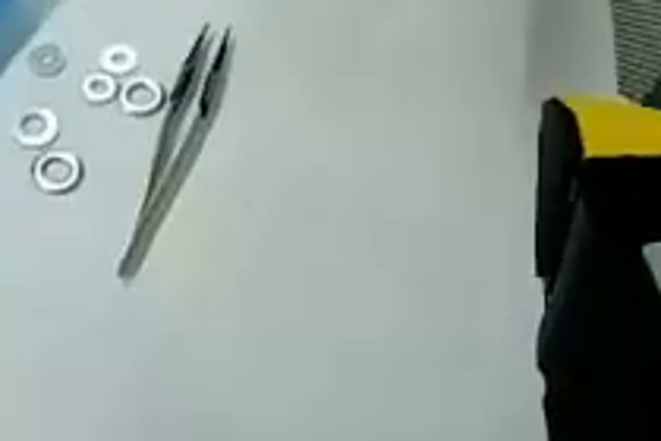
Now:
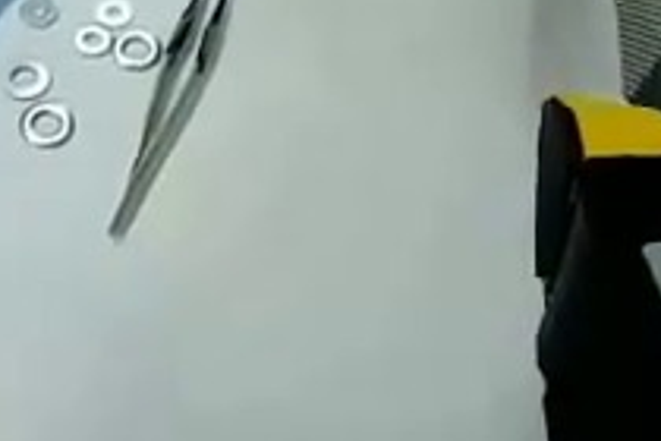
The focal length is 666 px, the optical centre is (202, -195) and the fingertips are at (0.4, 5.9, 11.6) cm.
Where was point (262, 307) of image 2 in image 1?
[267, 339]
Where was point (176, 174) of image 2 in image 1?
[183, 216]
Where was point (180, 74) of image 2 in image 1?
[184, 119]
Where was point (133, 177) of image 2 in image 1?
[142, 220]
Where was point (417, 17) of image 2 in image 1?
[414, 56]
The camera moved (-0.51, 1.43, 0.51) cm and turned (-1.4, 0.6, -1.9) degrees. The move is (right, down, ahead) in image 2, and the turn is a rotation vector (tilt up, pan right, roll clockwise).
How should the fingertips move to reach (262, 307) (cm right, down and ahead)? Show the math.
In image 1: (267, 339)
Lens distortion: too large to triangulate
Depth ~ 15.8 cm
Right of the camera ~ 1.8 cm
Down from the camera ~ 15.1 cm
Offset = (right, down, depth) - fingertips = (1.8, 15.1, 15.8) - (0.4, 5.9, 11.6) = (1.4, 9.2, 4.2) cm
Between the fingers? no
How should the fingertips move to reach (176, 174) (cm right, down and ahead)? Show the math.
In image 1: (183, 216)
Lens distortion: too large to triangulate
Depth ~ 19.9 cm
Right of the camera ~ -0.9 cm
Down from the camera ~ 12.4 cm
Offset = (right, down, depth) - fingertips = (-0.9, 12.4, 19.9) - (0.4, 5.9, 11.6) = (-1.3, 6.5, 8.3) cm
Between the fingers? no
